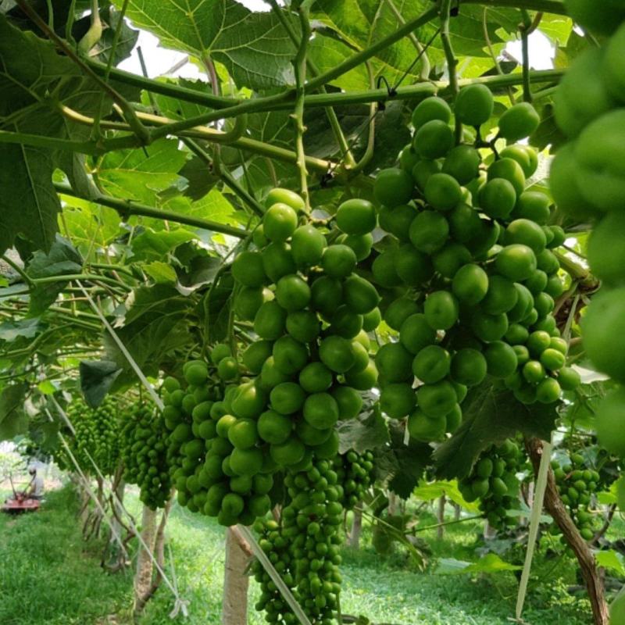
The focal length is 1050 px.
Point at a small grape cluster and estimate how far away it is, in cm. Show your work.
Location: (468, 269)
Endpoints: (449, 431), (468, 87)
Size in pixels = sqrt((468 - 449)^2 + (431 - 87)^2) = 345 px
Physical size: about 18.8 cm
Distance from the camera = focal length * physical size / size in pixels = 1050 * 18.8 / 345 = 57.2 cm
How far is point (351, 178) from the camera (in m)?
0.767
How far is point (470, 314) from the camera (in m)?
0.579
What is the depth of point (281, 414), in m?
0.589
